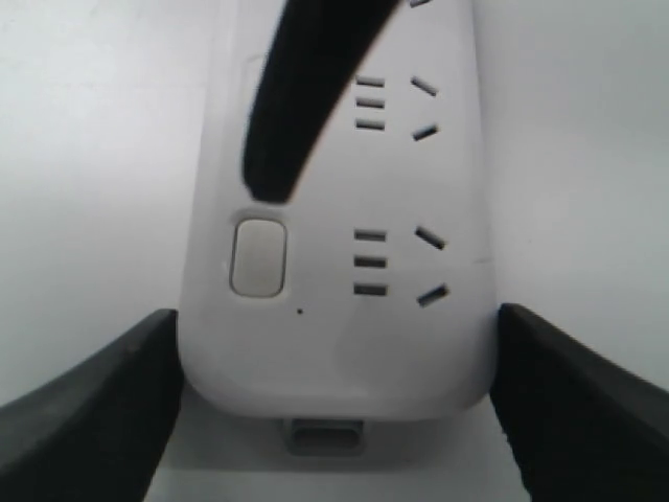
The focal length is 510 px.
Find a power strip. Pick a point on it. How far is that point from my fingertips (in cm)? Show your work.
Where the fingertips would meet: at (339, 364), depth ~ 12.0 cm
Power strip: at (349, 307), depth ~ 11.2 cm
Ahead = object depth - fingertip depth = 11.2 - 12.0 = -0.8 cm
Right of the fingertips ~ 0.2 cm
Down from the fingertips ~ -1.4 cm
Straight-line distance = sqrt(ahead**2 + right**2 + down**2) = sqrt((-0.8)**2 + 0.2**2 + (-1.4)**2) = 1.6 cm
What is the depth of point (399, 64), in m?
0.136
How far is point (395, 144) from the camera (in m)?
0.128
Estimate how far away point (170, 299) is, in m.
0.136
